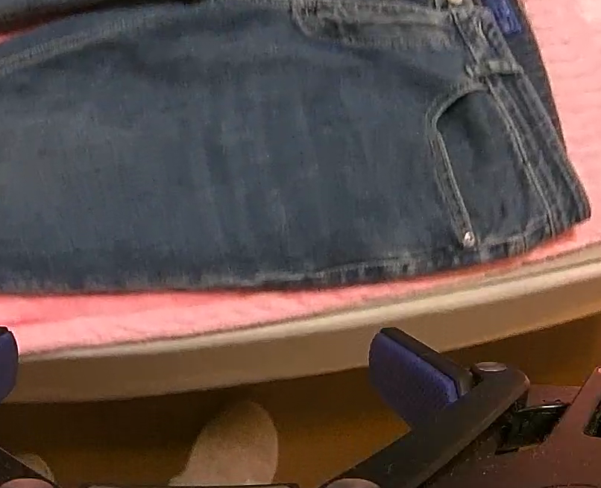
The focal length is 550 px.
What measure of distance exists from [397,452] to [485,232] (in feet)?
1.07

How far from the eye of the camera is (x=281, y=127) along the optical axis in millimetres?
373

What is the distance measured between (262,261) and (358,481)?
0.28 meters

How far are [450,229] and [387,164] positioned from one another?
0.203 ft

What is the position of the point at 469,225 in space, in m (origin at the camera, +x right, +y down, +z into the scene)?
(0.119, -0.011, 0.376)

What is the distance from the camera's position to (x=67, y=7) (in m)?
0.37

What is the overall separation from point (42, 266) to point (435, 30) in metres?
0.34

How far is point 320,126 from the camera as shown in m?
0.38

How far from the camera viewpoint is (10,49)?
1.156ft

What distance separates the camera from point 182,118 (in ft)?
1.21

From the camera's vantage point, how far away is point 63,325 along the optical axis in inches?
12.86

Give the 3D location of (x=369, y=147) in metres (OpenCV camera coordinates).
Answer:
(0.048, -0.065, 0.377)

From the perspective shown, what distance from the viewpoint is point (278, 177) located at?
1.192 feet

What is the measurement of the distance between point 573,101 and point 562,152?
6.4cm

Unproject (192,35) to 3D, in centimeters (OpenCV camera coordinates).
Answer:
(-7.5, -15.1, 37.6)

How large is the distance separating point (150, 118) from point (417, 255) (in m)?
0.20

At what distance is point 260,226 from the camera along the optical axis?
35.4cm

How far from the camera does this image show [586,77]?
1.420ft
